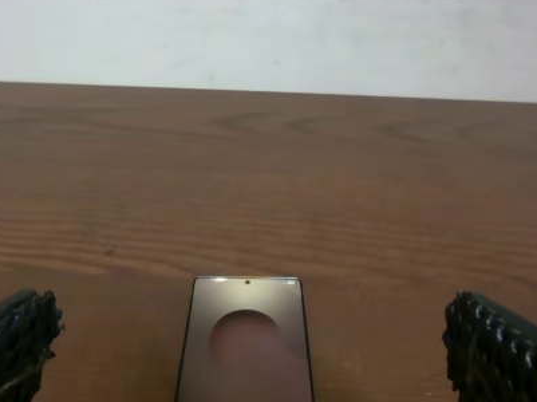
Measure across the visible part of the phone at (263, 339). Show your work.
Actual span ≈ 7.8 cm
Edges: (185, 339), (307, 339)
Apparent span = 307 − 185 = 122 px
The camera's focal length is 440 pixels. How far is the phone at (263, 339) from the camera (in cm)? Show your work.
Depth = focal length × actual span ÷ apparent span = 440 × 7.8 ÷ 122 = 28.1 cm
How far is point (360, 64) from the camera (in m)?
0.587
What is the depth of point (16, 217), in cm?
37.1
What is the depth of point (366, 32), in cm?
56.6
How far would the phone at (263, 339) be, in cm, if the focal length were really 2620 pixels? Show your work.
Depth = focal length × actual span ÷ apparent span = 2620 × 7.8 ÷ 122 = 167.5 cm
